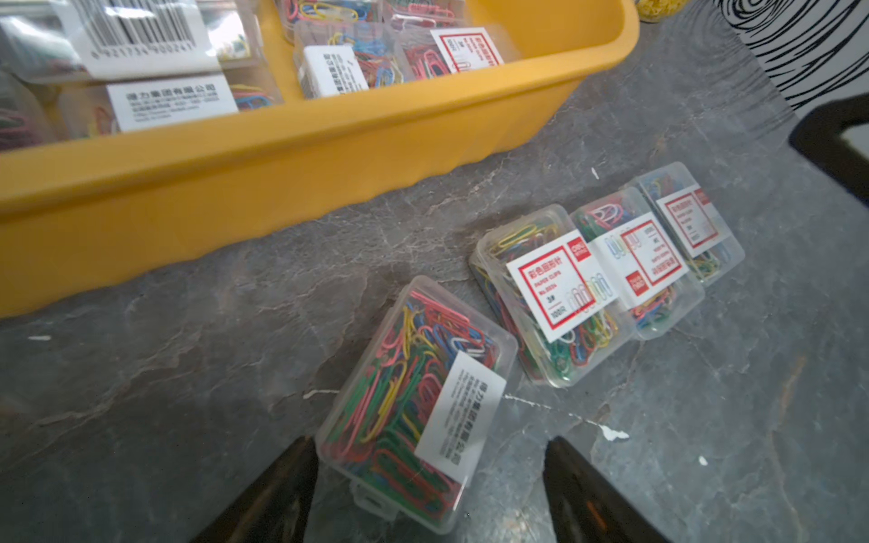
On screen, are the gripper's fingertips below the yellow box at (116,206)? Yes.
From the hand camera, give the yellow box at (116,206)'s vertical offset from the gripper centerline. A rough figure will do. Around 70 mm up, I think.
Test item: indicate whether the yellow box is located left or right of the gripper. The answer is left.
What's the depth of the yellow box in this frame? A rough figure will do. Around 67 mm.
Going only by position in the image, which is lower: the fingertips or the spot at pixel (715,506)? The spot at pixel (715,506) is lower in the image.
